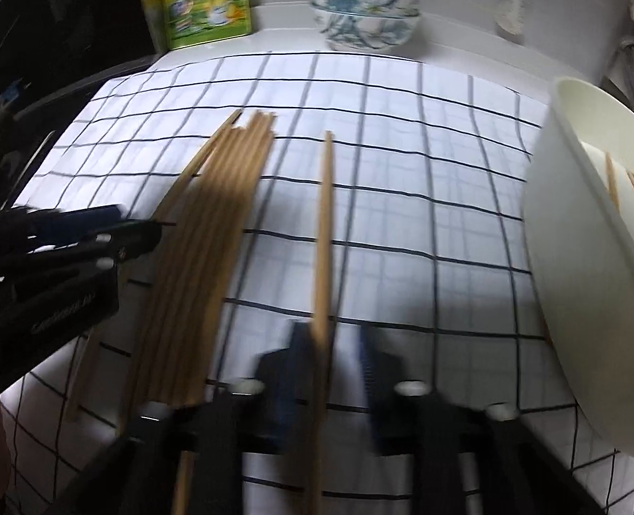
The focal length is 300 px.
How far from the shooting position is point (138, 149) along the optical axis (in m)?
0.195

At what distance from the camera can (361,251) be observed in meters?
0.146

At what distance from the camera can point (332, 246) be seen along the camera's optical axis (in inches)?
5.82

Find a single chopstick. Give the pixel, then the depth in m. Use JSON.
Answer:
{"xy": [325, 224], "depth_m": 0.154}

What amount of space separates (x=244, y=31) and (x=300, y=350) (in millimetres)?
410

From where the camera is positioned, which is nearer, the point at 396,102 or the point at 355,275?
the point at 355,275

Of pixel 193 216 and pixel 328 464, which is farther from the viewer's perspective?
pixel 193 216

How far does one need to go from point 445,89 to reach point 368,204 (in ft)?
0.497

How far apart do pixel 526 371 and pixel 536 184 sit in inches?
3.91

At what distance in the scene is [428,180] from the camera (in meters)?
0.170

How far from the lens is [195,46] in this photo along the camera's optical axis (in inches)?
12.34

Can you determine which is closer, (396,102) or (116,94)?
(396,102)

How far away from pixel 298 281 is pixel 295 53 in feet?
0.725

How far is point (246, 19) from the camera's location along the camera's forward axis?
29.5 centimetres

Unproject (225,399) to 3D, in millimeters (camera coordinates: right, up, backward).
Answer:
(-26, -39, -73)

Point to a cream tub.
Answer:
(615, 273)

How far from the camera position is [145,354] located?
0.120 meters

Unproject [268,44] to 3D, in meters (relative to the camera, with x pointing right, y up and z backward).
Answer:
(-0.062, 0.262, -0.292)

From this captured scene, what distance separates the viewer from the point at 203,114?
209mm
